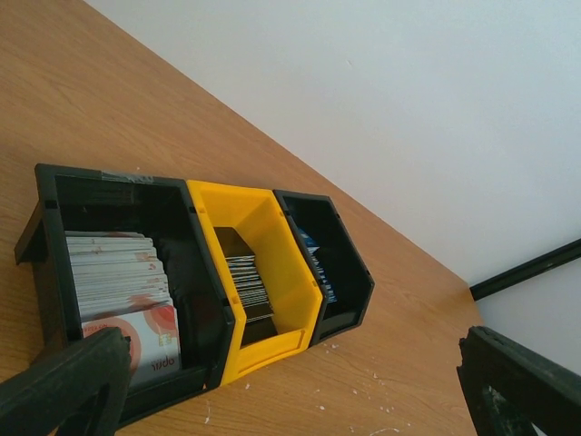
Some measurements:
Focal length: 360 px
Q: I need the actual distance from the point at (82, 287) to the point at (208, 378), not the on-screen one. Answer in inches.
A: Looks like 4.8 in.
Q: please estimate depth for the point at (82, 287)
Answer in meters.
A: 0.272 m, roughly.
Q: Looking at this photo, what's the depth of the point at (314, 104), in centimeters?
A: 61.9 cm.
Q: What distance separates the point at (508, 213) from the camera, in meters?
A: About 0.791 m.
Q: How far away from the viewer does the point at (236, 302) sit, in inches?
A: The point at (236, 302) sits about 11.5 in away.
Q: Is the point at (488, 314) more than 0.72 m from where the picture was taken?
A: Yes
